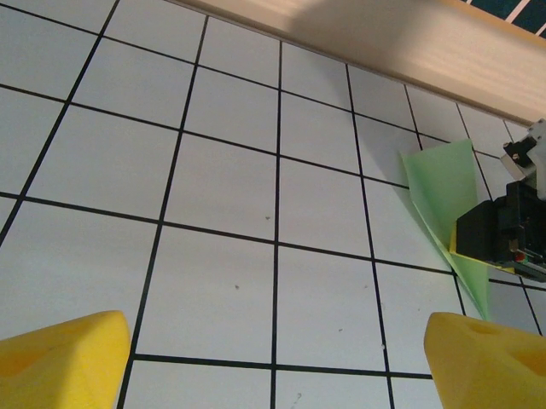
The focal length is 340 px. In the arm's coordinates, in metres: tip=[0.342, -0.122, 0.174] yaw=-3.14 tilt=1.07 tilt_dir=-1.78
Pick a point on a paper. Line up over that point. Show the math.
Paper: pixel (440, 172)
Going straight down, the gripper lands at: (185, 382)
Offset right in the picture ≈ 0.271 m
Offset up in the picture ≈ 0.237 m
Picture right, in the arm's axes = (cos(yaw), sin(yaw)) = (cos(-3.14), sin(-3.14)) = (-1.000, -0.002)
Picture up, in the arm's axes = (-sin(yaw), cos(yaw)) = (0.002, -1.000)
Move = offset right · picture right + offset up · picture up = 0.271 · (-1.000, -0.002) + 0.237 · (0.002, -1.000) = (-0.271, -0.238) m
Target = tip + move = (0.342, -0.122) + (-0.271, -0.238) = (0.071, -0.360) m
Length of the move = √((-0.271)² + (-0.238)²) = 0.361 m
Lined up to begin with (within 0.02 m)? 0.361 ≥ 0.02, so no
